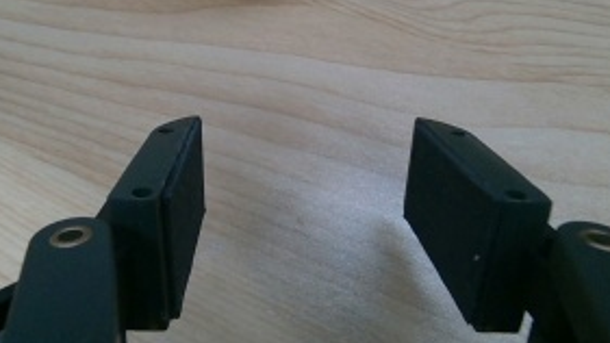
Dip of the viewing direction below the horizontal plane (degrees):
64
